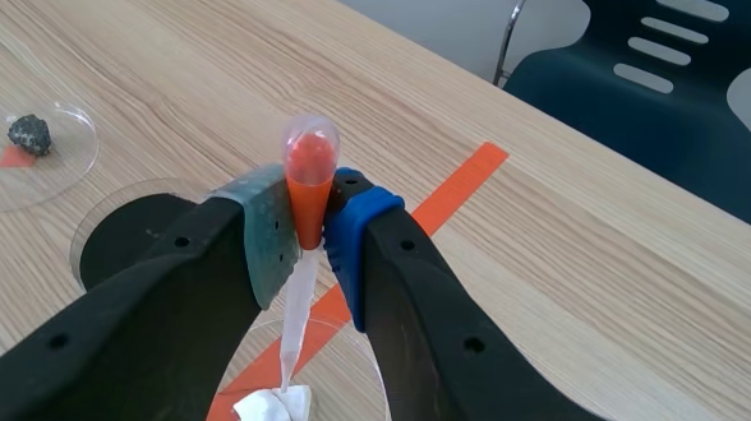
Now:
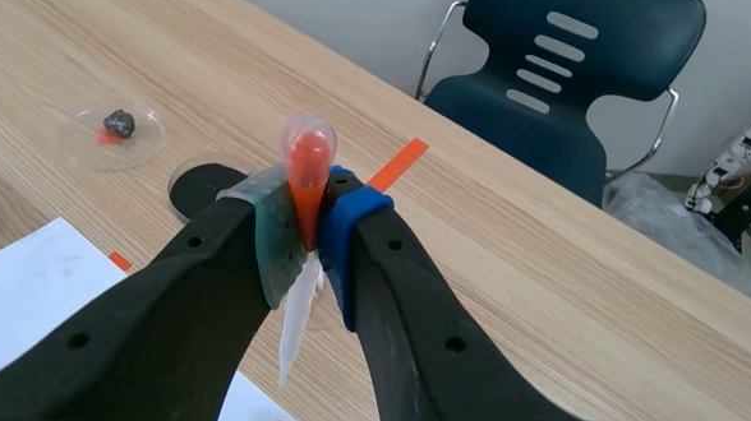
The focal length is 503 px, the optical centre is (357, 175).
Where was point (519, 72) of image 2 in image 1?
[631, 40]
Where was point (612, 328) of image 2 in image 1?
out of view
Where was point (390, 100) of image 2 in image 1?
[449, 84]
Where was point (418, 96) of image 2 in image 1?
[497, 77]
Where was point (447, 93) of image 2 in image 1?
[534, 73]
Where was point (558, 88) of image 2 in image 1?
[688, 60]
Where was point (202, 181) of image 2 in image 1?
[138, 224]
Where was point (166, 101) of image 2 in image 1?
[116, 98]
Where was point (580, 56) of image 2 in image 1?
[722, 15]
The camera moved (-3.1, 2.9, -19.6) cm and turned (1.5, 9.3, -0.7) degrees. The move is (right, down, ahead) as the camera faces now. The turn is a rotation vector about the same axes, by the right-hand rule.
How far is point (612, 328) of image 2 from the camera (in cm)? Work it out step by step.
Same point in image 1: out of view, so can't triangulate
Estimated depth ≈ 45.2 cm
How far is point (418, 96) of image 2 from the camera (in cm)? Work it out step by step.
Same point in image 1: (497, 77)
Lens distortion: small
Without the rotation = (497, 77) rotated by (-1.5, -9.3, 0.7) degrees = (413, 95)
Shift in x = 413 - 418 = -5 px, too small to triangulate
Estimated depth ≈ 120.7 cm
